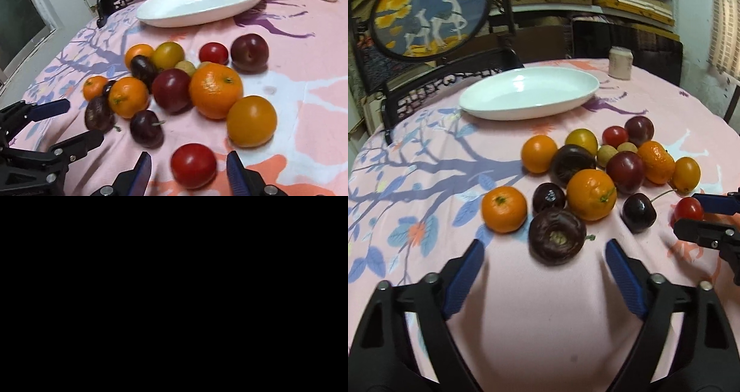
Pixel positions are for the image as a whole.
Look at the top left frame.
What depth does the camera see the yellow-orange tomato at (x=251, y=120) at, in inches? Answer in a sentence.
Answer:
Relative to the camera, the yellow-orange tomato at (x=251, y=120) sits at a depth of 4 inches.
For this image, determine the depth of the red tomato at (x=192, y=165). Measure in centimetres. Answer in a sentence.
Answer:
Relative to the camera, the red tomato at (x=192, y=165) sits at a depth of 11 centimetres.
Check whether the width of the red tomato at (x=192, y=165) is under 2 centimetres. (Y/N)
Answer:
N
